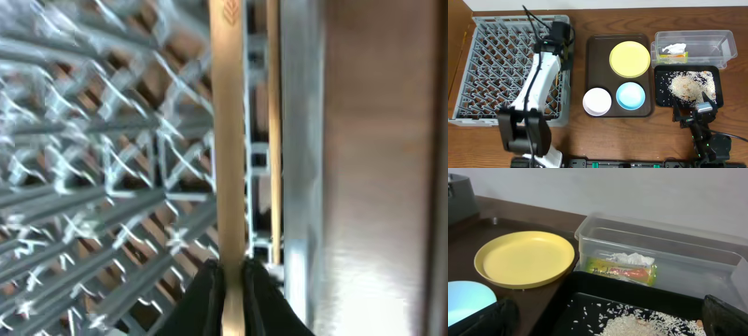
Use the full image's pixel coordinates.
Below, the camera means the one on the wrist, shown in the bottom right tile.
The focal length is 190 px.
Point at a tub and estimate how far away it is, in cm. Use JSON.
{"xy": [681, 257], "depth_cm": 29.2}
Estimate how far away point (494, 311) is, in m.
0.082
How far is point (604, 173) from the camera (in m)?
0.561
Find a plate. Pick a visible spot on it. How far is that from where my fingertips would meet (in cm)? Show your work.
Where the fingertips would meet: at (603, 313), depth ≈ 9.5 cm
Plate: at (521, 259), depth ≈ 38.5 cm
Ahead = object depth − fingertip depth = 38.5 − 9.5 = 29.0 cm
Right of the fingertips ≈ -16.8 cm
Down from the fingertips ≈ -0.4 cm
Total distance = √(ahead² + right² + down²) = √(29.0² + (-16.8)² + (-0.4)²) = 33.5 cm
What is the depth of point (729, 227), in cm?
55.3
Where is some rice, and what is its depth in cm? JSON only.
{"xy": [635, 330], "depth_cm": 27.3}
